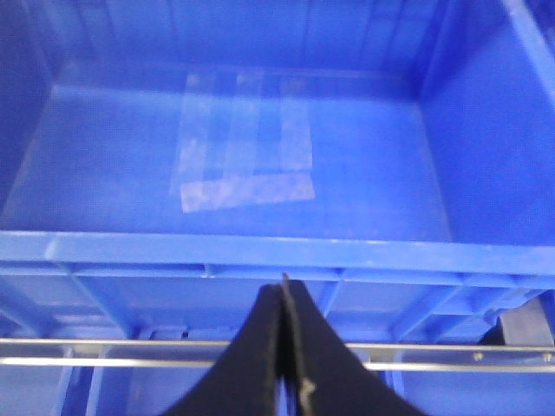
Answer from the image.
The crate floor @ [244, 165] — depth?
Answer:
around 409 mm
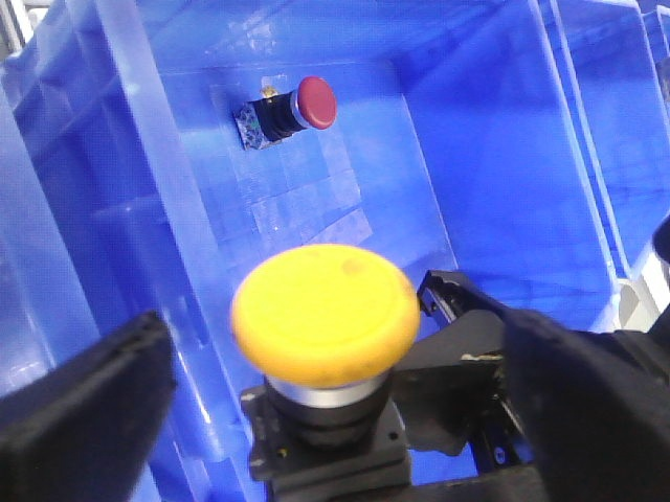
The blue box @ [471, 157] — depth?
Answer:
around 556 mm
